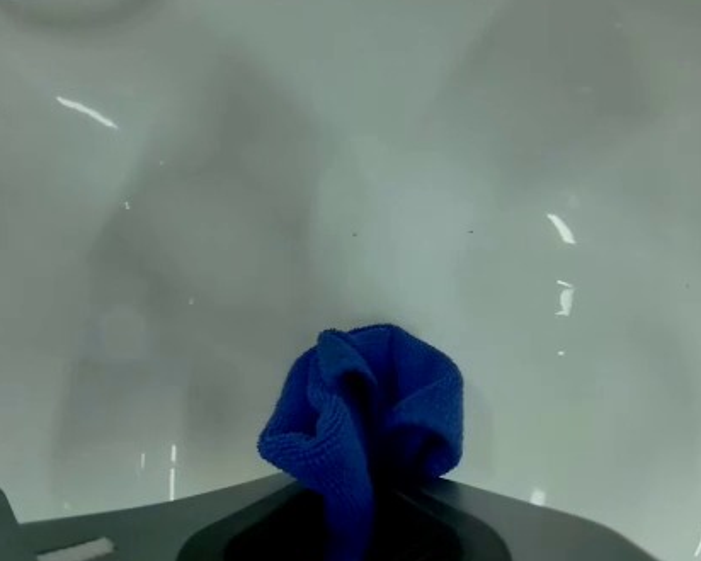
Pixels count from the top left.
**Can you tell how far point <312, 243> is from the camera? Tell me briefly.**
By my estimate, point <312, 243> is 0.119 metres from the camera.

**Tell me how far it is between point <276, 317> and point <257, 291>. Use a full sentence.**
Measured in 3D, the distance from point <276, 317> to point <257, 291> is 0.015 metres.

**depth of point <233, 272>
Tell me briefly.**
The camera is separated from point <233, 272> by 0.117 metres.

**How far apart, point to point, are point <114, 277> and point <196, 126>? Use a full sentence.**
A straight line from point <114, 277> to point <196, 126> would be 0.097 metres long.

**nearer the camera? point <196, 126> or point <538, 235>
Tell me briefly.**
Depth-wise, of point <196, 126> and point <538, 235>, the nearer is point <538, 235>.

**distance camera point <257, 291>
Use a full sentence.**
Relative to the camera, point <257, 291> sits at a depth of 0.114 metres.

